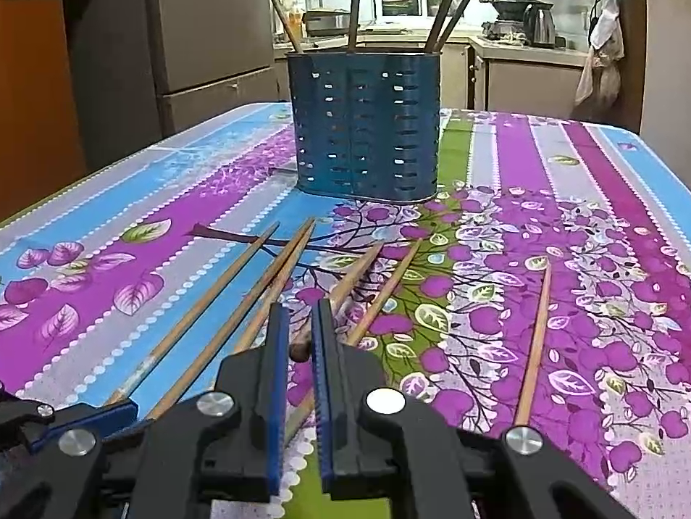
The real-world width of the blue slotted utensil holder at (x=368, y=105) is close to 6 inches.
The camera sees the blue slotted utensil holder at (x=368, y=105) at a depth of 16 inches.
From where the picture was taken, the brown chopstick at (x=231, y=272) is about 13 inches away.
